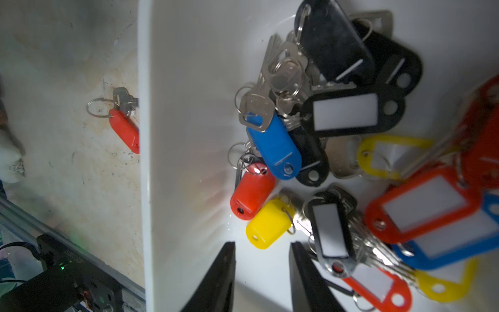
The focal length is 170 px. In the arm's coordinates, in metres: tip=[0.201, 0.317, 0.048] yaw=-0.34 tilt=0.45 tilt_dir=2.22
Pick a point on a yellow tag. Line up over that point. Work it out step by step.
Yellow tag: pixel (267, 222)
Going straight down, the gripper lands at: (270, 224)
Offset right in the picture ≈ -0.003 m
Offset up in the picture ≈ 0.001 m
Picture right, in the arm's axes = (cos(yaw), sin(yaw)) = (cos(-0.34), sin(-0.34)) = (0.943, -0.333)
Picture up, in the arm's axes = (-sin(yaw), cos(yaw)) = (0.333, 0.943)
Move = offset right × picture right + offset up × picture up = -0.003 × (0.943, -0.333) + 0.001 × (0.333, 0.943) = (-0.002, 0.002) m
Target = tip + move = (0.201, 0.317) + (-0.002, 0.002) = (0.199, 0.319) m
Distance to move = √((-0.002)² + 0.002²) = 0.003 m
Lined up before moving (within 0.02 m)? 0.003 < 0.02, so yes
